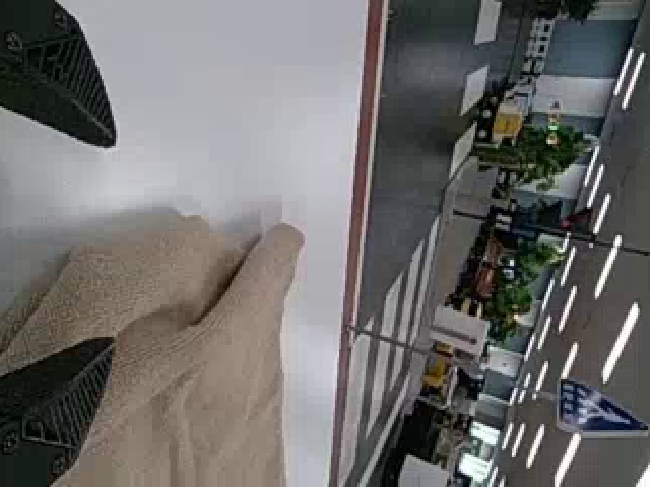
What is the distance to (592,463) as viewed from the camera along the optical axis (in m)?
5.946

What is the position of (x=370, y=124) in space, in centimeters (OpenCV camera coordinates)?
(30.2, -80.7, 302.6)

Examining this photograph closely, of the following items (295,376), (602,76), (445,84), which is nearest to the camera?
(295,376)

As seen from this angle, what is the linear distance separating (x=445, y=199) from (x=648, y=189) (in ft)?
10.136

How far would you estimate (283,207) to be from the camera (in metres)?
0.434

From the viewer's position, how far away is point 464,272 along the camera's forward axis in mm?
11873

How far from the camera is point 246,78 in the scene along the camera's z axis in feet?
1.129

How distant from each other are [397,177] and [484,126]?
523.0 cm

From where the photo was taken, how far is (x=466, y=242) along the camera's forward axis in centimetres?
1018.3

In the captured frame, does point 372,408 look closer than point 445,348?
Yes

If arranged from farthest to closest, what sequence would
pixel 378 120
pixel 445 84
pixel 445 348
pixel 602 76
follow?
1. pixel 602 76
2. pixel 445 348
3. pixel 445 84
4. pixel 378 120

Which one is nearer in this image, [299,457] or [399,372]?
[299,457]

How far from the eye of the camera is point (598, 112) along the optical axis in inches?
497.25

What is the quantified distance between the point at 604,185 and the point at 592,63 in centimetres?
420.3

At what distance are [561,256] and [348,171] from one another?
45.747 feet

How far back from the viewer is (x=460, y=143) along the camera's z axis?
677.3cm

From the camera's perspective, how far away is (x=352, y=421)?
469.7 centimetres

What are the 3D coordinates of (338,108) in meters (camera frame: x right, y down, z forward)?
(0.013, -0.144, 0.472)

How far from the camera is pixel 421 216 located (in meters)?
5.410

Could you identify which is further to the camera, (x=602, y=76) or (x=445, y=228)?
(x=602, y=76)

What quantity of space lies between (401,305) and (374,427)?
1.741m

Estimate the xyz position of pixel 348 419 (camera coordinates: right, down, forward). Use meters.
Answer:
(0.225, 1.781, 4.495)

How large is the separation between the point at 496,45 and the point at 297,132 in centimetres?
862.7
